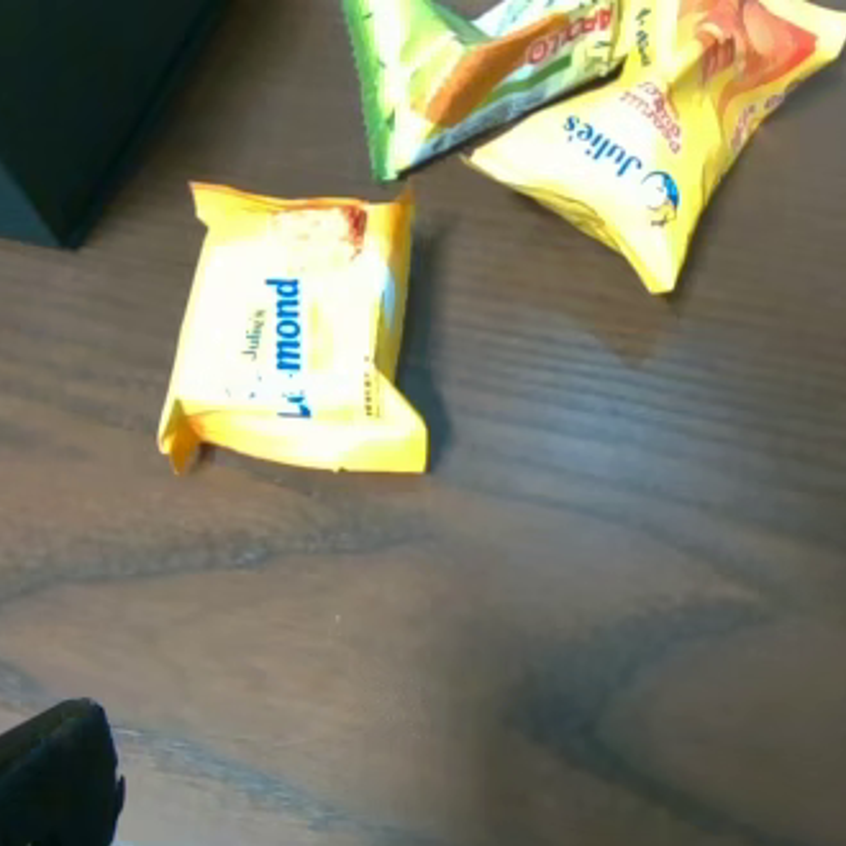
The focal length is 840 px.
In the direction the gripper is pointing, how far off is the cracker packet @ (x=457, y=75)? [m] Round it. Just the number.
0.18
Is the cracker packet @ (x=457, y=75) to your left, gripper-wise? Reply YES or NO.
YES.
